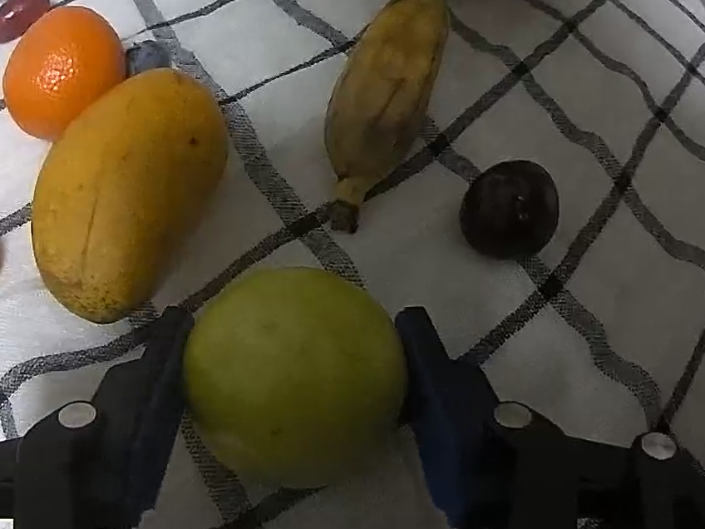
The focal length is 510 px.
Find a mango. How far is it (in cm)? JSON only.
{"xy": [125, 181], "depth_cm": 12.5}
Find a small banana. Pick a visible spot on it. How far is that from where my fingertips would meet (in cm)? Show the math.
Where the fingertips would meet: at (292, 322), depth: about 13.1 cm
Small banana: at (380, 99), depth: about 15.0 cm
Forward = object depth - fingertip depth = 15.0 - 13.1 = 1.9 cm
Right of the fingertips: about 2.6 cm
Down from the fingertips: about -6.1 cm
Distance = sqrt(forward^2 + right^2 + down^2) = sqrt(1.9^2 + 2.6^2 + (-6.1)^2) = 6.9 cm
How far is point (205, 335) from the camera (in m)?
0.096
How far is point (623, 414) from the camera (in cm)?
11.0
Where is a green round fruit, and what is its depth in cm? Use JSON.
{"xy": [292, 361], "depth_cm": 8.7}
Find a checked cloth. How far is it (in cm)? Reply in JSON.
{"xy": [657, 83], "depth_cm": 18.4}
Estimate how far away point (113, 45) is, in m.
0.163
